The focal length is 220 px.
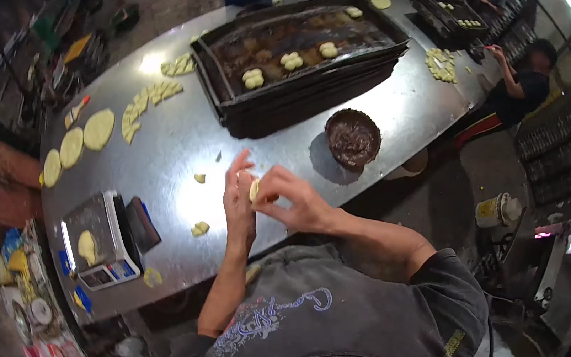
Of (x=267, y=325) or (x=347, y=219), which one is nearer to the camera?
(x=267, y=325)

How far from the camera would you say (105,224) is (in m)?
0.54

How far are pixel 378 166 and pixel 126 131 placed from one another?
104.2 centimetres

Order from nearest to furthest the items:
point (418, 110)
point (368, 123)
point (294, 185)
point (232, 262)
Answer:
1. point (294, 185)
2. point (232, 262)
3. point (368, 123)
4. point (418, 110)

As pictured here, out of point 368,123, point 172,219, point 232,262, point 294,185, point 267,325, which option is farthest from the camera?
point 368,123

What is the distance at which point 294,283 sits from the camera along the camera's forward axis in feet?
1.11

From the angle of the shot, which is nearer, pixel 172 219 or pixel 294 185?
pixel 294 185

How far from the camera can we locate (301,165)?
75.5 cm

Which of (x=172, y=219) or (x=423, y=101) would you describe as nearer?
(x=172, y=219)

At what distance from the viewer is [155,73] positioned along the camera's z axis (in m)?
0.82

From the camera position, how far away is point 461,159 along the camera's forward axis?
5.393ft

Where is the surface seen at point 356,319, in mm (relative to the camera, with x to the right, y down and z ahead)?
(80, 158, 199)

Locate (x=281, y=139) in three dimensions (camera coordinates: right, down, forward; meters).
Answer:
(-0.015, -0.139, 0.780)

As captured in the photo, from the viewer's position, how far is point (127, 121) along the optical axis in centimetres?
75.2

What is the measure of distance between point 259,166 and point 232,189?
39.7cm

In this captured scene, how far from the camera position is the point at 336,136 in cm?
75.8

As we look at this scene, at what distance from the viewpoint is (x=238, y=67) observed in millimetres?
675

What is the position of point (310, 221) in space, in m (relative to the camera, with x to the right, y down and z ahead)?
(0.038, 0.064, 0.323)

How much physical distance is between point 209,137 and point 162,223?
35.9 centimetres

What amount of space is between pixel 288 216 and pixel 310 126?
0.55m

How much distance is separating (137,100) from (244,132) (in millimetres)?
557

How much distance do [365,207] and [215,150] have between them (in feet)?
4.58

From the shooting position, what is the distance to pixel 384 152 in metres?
0.78
